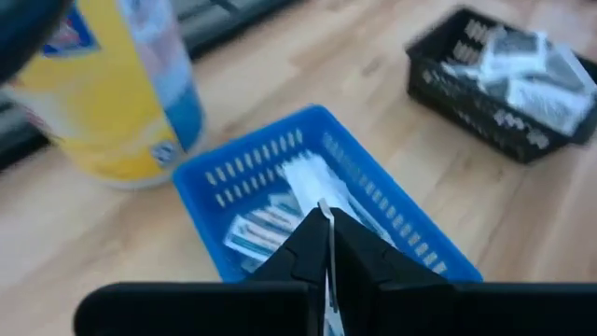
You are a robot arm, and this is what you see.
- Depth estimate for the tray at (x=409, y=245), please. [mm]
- It's 195 millimeters away.
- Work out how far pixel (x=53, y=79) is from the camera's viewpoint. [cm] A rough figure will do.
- Pixel (x=53, y=79) sits about 15 centimeters away.
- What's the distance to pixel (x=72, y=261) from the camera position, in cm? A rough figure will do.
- Close to 21 centimeters.
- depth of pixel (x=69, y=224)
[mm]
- 230 millimeters.
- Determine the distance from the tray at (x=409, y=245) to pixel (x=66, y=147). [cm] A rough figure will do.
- They're about 23 centimeters apart.
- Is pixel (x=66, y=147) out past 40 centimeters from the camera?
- No.
